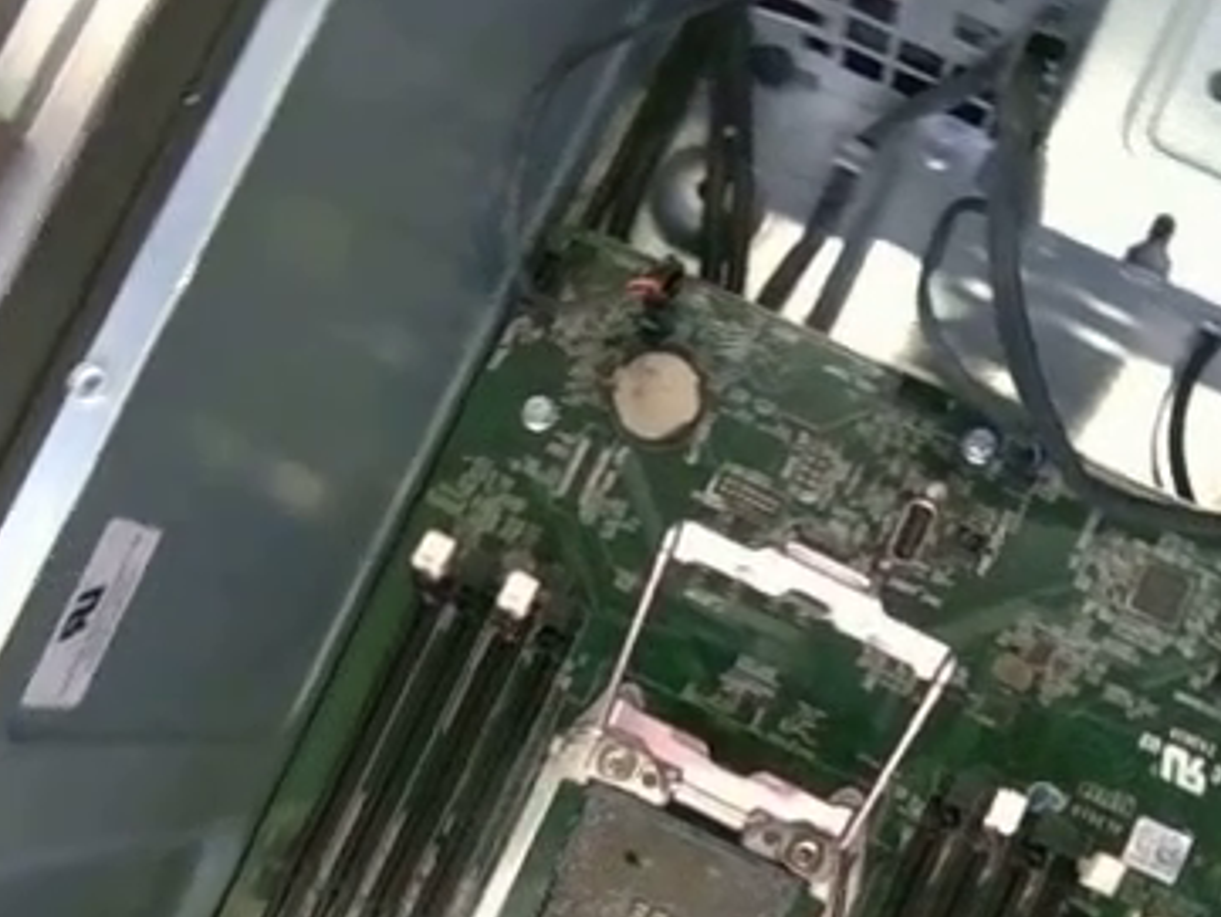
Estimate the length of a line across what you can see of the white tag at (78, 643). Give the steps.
True span ~ 3.0 cm
Opposite edges: (46, 710), (136, 524)
Apparent span = sqrt((136 - 46)**2 + (710 - 524)**2) = 207 px
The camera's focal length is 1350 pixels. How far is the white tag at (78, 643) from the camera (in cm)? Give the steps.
Distance = focal length * true span / apparent span = 1350 * 3.0 / 207 = 19.6 cm
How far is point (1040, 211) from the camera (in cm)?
22.8
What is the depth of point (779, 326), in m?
0.310
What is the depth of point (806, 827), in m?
0.292
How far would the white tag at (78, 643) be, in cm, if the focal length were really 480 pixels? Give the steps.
Distance = focal length * true span / apparent span = 480 * 3.0 / 207 = 7.0 cm
